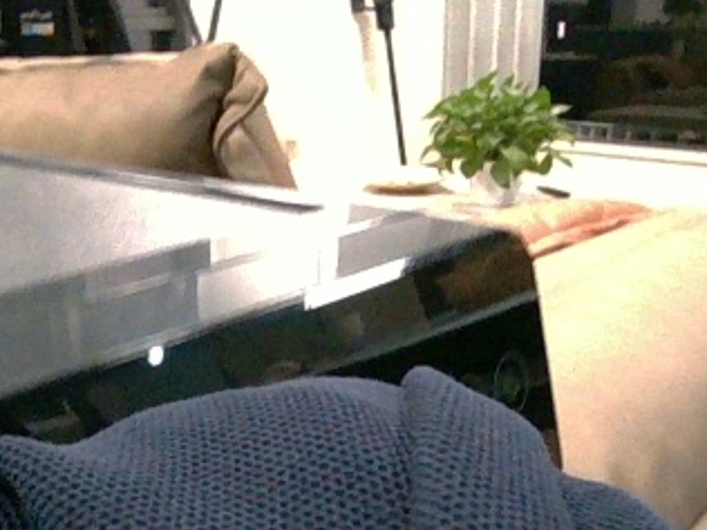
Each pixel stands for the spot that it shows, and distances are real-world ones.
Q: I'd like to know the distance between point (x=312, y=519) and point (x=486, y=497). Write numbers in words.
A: Thirteen millimetres
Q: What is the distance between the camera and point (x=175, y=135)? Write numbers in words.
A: Seven hundred eighty-eight millimetres
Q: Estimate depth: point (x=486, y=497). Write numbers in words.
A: Sixty-eight millimetres
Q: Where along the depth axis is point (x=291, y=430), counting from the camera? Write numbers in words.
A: Seventy-three millimetres
